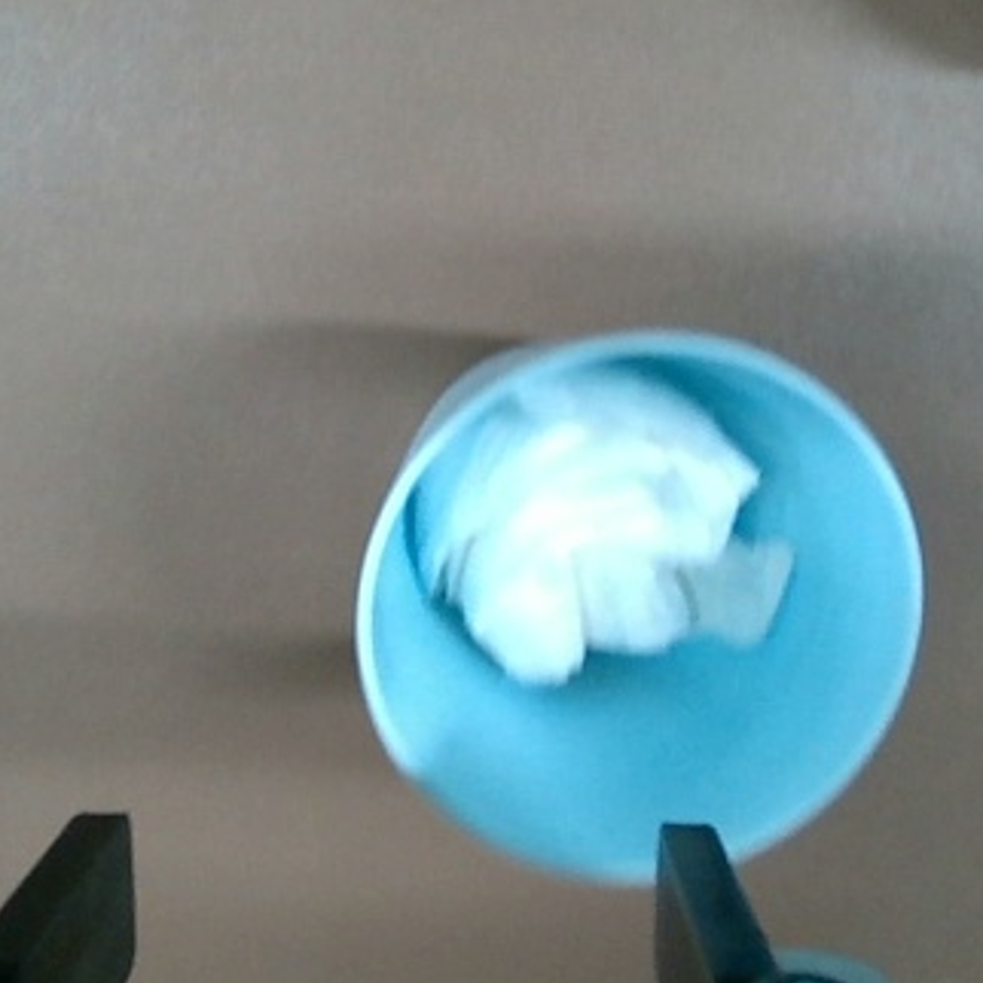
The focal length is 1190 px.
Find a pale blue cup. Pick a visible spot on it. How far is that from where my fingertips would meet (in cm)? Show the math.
Where the fingertips would meet: pixel (393, 909), depth ≈ 16.4 cm
Pale blue cup: pixel (725, 737), depth ≈ 19.2 cm
Ahead = object depth - fingertip depth = 19.2 - 16.4 = 2.8 cm
Right of the fingertips ≈ 5.2 cm
Down from the fingertips ≈ -1.8 cm
Total distance = √(ahead² + right² + down²) = √(2.8² + 5.2² + (-1.8)²) = 6.2 cm
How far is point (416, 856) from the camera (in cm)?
25.5
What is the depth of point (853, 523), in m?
0.183
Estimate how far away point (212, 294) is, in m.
0.227
